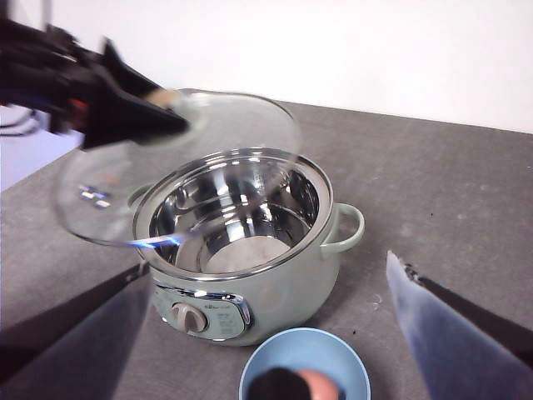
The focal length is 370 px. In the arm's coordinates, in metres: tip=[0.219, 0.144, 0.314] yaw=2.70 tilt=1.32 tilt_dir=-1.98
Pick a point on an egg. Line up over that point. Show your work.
Egg: at (316, 386)
Spot straight below the gripper: below the picture
Gap right in the picture ≈ 0.022 m
Gap up in the picture ≈ 0.106 m
Picture right, in the arm's axes = (cos(yaw), sin(yaw)) = (cos(2.70), sin(2.70)) = (-0.904, 0.427)
Picture up, in the arm's axes = (-sin(yaw), cos(yaw)) = (-0.427, -0.904)
Move = gap right × picture right + gap up × picture up = 0.022 × (-0.904, 0.427) + 0.106 × (-0.427, -0.904) = (-0.065, -0.086) m
New position = tip + move = (0.219, 0.144) + (-0.065, -0.086) = (0.154, 0.058) m
Distance to move = √((-0.065)² + (-0.086)²) = 0.108 m
Already lined up (within 0.02 m)? 0.108 ≥ 0.02, so no
